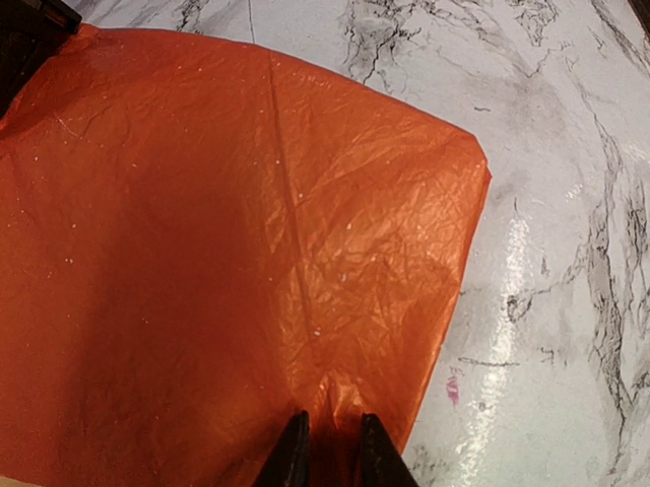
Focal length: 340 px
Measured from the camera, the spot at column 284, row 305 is 102 millimetres away.
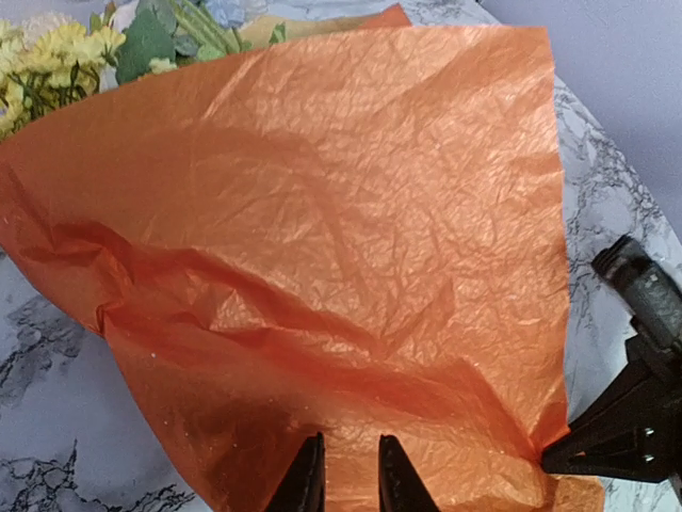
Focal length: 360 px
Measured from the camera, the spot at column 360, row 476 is 133 millimetres away.
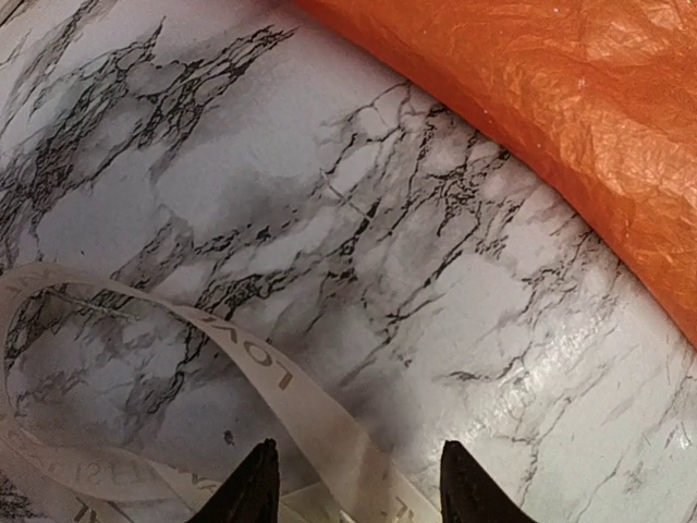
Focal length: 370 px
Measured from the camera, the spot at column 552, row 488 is 112 millimetres away.
